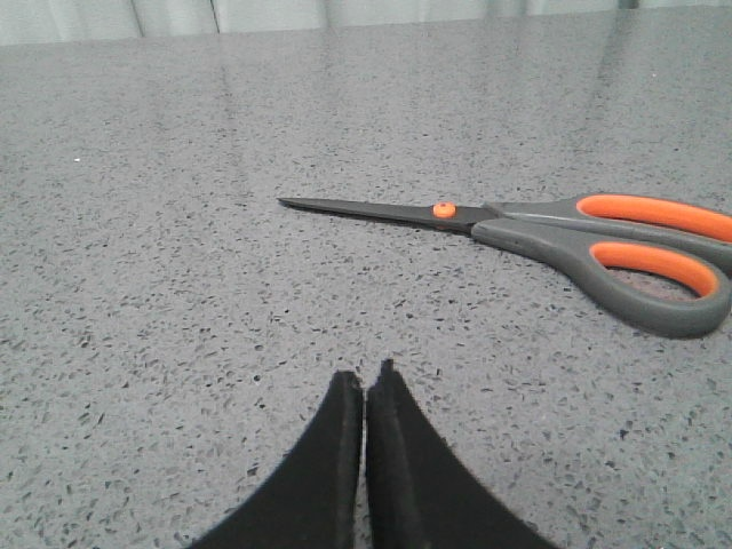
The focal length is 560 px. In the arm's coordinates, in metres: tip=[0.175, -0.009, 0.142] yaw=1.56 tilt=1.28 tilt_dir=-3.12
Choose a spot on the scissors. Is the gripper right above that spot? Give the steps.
Scissors: at (549, 229)
Where the gripper would land: (379, 519)
Gap right in the image ≈ 0.072 m
Gap up in the image ≈ 0.116 m
Image right, in the arm's axes = (cos(yaw), sin(yaw)) = (cos(1.56), sin(1.56)) = (0.011, 1.000)
Image up, in the arm's axes = (-sin(yaw), cos(yaw)) = (-1.000, 0.011)
Move = gap right × image right + gap up × image up = 0.072 × (0.011, 1.000) + 0.116 × (-1.000, 0.011) = (-0.115, 0.073) m
Goal = tip + move = (0.175, -0.009) + (-0.115, 0.073) = (0.060, 0.064) m
Distance to move = √((-0.115)² + 0.073²) = 0.136 m
Lined up (within 0.02 m)? 0.136 ≥ 0.02, so no
